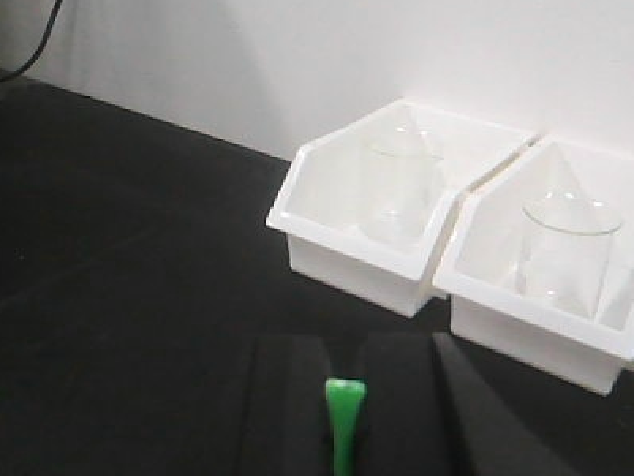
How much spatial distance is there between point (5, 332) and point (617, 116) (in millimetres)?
554

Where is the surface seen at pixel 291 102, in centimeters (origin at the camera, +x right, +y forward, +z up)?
(-3.0, 91.1, 16.0)

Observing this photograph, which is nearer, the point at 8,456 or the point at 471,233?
the point at 8,456

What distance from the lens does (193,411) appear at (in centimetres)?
55.3

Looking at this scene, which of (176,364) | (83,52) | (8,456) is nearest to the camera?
(8,456)

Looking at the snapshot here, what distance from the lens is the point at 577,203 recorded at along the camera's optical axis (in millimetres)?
656

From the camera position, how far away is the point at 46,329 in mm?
627

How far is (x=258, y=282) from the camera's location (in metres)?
0.70

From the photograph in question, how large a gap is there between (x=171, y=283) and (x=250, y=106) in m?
0.33

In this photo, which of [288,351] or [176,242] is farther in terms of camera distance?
[176,242]

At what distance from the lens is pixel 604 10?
2.218ft

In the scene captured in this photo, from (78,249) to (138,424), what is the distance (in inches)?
9.86

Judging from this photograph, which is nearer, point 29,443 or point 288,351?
point 288,351

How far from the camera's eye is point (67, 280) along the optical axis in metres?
0.69

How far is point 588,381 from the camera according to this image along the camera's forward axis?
0.58 meters

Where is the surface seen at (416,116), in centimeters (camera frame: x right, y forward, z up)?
(10.5, 80.9, 12.8)

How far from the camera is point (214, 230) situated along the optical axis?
77.8 centimetres

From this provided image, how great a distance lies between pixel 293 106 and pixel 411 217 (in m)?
0.22

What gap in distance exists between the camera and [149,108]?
3.444 ft

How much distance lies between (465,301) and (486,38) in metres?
0.28

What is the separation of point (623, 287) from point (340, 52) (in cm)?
38.4

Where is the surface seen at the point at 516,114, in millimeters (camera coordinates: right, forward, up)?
(197, 761, 122)

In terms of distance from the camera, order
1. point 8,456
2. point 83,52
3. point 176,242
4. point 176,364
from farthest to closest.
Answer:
point 83,52, point 176,242, point 176,364, point 8,456
